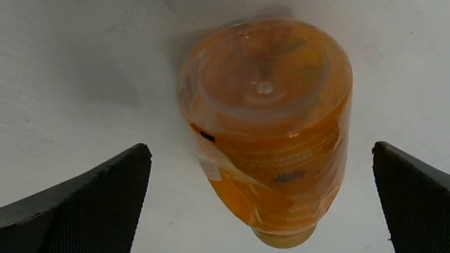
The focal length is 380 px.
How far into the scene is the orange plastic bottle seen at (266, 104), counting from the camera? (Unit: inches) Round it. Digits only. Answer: 5
